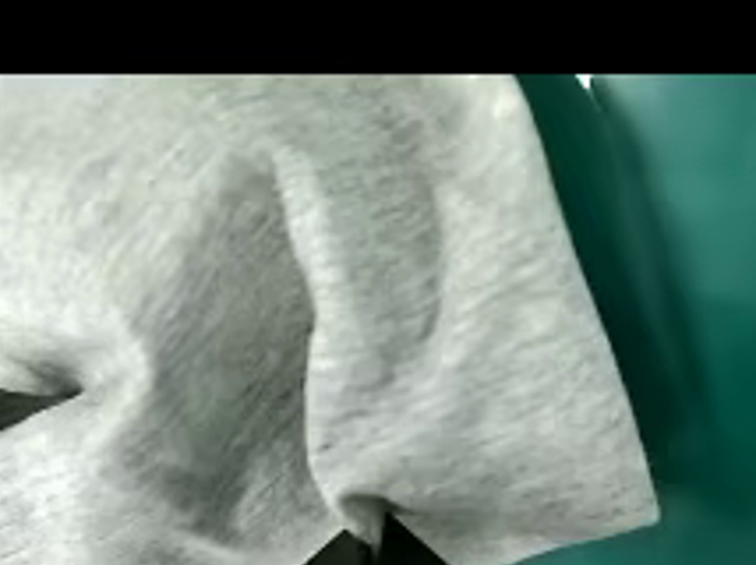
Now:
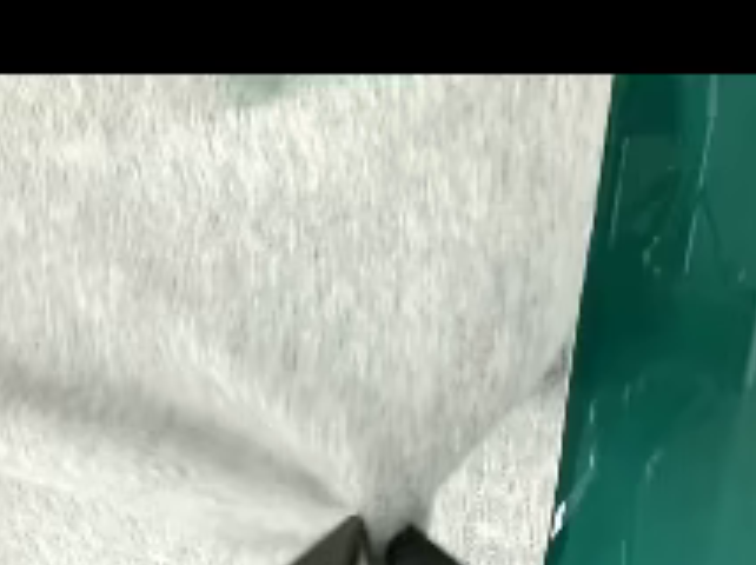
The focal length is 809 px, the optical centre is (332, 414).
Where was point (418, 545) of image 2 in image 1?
on the gripper
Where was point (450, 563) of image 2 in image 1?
on the gripper
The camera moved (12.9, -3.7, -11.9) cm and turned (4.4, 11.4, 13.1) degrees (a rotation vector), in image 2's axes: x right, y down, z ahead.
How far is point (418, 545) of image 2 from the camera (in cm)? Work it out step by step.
In image 1: it moves with the camera, so can't triangulate
Estimated depth ≈ 14.8 cm
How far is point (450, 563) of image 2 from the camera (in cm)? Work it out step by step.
In image 1: it moves with the camera, so can't triangulate
Estimated depth ≈ 14.0 cm
